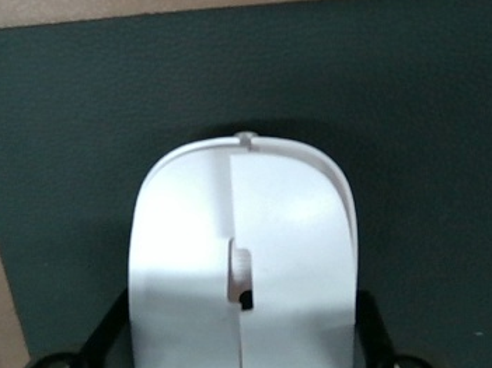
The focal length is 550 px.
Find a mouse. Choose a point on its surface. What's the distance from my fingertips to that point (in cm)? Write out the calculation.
Where the fingertips would meet: pixel (246, 334), depth ≈ 16.4 cm
Mouse: pixel (243, 266), depth ≈ 12.6 cm
Forward = object depth − fingertip depth = 12.6 − 16.4 = -3.8 cm
Right of the fingertips ≈ 0.2 cm
Down from the fingertips ≈ -3.0 cm
Distance = √(forward² + right² + down²) = √((-3.8)² + 0.2² + (-3.0)²) = 4.8 cm
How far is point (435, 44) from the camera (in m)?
0.139
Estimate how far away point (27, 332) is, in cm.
16.6
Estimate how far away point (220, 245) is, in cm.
12.5
